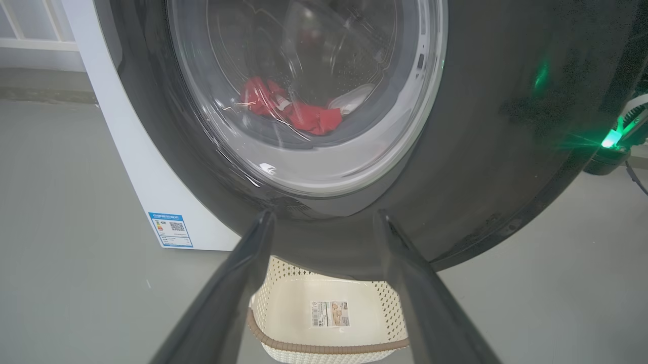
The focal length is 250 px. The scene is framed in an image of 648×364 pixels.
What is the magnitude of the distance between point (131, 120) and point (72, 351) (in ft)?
1.416

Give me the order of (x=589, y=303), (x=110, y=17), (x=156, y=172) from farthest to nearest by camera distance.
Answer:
(x=589, y=303) > (x=156, y=172) > (x=110, y=17)

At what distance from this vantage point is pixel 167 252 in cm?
59.8

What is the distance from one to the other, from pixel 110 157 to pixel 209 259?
0.579 metres

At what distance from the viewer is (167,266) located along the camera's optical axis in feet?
1.872

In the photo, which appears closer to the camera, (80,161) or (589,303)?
(589,303)

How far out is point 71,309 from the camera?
0.470 meters

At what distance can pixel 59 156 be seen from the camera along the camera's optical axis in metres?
0.812

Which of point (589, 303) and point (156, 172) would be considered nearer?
point (156, 172)

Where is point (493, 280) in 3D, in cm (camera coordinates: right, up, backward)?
(44.6, -27.1, -63.2)

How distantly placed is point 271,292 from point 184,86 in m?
0.435

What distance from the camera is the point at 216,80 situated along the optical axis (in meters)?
0.388

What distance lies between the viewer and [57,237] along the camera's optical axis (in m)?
0.589

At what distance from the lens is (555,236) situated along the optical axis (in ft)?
2.574

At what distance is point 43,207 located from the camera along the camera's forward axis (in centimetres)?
65.2

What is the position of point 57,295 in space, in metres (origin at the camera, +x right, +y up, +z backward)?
(-0.553, -0.248, -0.487)

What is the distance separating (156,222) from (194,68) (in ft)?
1.184

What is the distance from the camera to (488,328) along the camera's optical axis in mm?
529

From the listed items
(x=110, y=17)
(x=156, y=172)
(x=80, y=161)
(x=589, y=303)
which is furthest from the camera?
(x=80, y=161)

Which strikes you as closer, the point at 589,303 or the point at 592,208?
the point at 589,303

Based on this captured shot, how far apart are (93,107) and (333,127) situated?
1.203 m

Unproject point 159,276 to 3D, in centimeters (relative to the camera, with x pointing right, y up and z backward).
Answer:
(-36.5, -22.4, -54.7)

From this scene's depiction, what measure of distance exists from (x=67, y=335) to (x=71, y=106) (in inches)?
41.14
